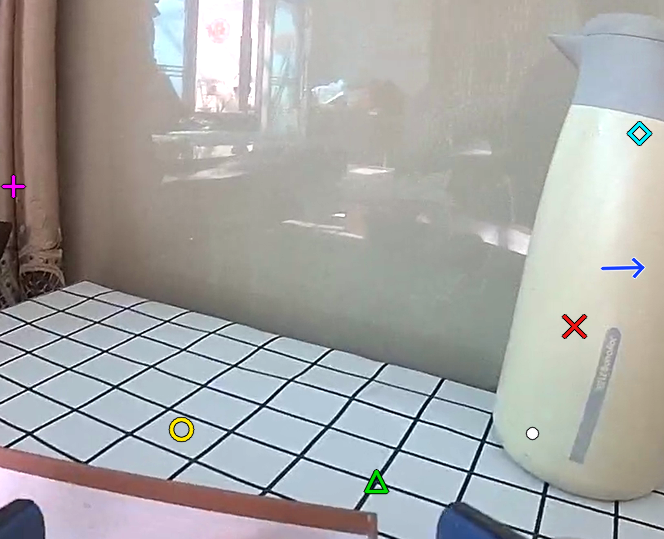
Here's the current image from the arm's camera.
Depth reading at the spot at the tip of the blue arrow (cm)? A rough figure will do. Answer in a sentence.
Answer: The camera is 29 centimetres from the spot at the tip of the blue arrow.
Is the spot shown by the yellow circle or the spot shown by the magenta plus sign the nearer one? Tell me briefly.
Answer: The spot shown by the yellow circle, it seems.
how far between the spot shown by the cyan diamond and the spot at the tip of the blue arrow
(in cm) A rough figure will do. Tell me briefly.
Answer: Around 7 centimetres.
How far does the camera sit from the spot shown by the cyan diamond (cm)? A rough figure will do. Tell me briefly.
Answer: Somewhere near 29 centimetres.
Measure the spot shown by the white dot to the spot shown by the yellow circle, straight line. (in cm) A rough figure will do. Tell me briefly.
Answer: I'd say 21 centimetres.
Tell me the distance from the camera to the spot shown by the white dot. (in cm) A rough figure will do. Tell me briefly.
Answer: It's roughly 34 centimetres from the lens.
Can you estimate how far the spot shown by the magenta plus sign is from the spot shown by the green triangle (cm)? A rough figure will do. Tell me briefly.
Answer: Around 51 centimetres, point to point.
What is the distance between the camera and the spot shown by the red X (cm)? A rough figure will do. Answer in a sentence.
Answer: The camera is 32 centimetres from the spot shown by the red X.
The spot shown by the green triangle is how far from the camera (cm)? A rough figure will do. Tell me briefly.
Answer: Roughly 33 centimetres from the viewpoint.
